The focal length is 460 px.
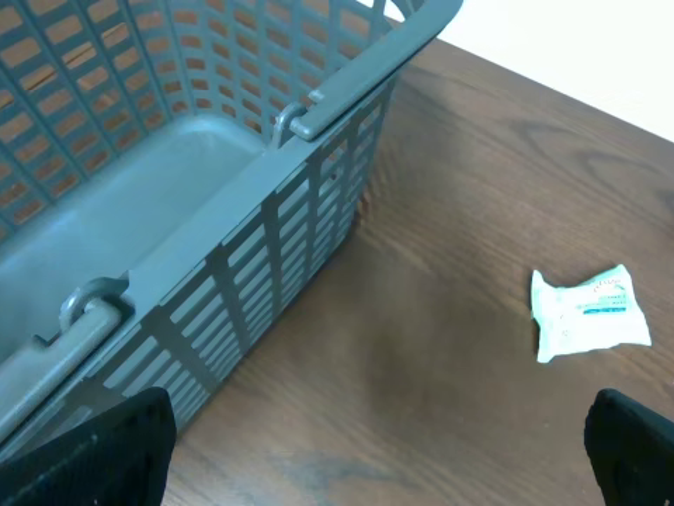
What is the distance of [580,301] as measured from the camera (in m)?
0.411

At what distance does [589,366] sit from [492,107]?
0.343m

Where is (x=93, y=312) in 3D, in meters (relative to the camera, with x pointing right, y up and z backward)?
(-0.072, -0.018, -0.141)

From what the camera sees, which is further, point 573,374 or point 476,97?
point 476,97

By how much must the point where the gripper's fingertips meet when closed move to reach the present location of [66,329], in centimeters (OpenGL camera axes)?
(-8.6, 1.2, -4.5)

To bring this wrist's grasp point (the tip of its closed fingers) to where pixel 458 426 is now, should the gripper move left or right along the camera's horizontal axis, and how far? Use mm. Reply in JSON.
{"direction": "right", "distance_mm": 100}

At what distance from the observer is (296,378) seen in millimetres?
410

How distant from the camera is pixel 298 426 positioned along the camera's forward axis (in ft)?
1.283

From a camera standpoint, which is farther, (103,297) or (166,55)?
(166,55)

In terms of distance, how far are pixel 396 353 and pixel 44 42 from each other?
381mm

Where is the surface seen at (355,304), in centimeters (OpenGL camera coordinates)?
(1.9, -5.0, -44.5)

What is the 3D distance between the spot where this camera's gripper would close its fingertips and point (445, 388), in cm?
33.9

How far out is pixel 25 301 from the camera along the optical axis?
1.361 feet

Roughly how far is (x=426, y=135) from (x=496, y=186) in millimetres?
106

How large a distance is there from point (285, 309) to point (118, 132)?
0.240 metres

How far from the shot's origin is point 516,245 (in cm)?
48.2

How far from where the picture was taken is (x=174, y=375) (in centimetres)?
26.8

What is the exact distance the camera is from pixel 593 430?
0.292 ft

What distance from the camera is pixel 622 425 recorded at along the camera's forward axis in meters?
0.077

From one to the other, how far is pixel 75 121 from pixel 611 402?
0.461m

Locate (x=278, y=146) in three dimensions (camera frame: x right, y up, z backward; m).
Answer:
(-0.023, 0.043, -0.187)

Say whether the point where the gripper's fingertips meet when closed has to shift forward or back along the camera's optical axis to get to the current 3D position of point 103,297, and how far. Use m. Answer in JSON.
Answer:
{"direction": "forward", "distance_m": 0.051}

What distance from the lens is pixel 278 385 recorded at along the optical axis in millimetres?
407

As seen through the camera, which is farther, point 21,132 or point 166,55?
point 166,55

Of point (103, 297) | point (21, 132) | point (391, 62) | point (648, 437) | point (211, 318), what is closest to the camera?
point (648, 437)

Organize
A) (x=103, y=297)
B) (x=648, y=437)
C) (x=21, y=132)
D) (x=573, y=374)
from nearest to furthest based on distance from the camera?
(x=648, y=437), (x=103, y=297), (x=21, y=132), (x=573, y=374)

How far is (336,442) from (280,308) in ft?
0.401
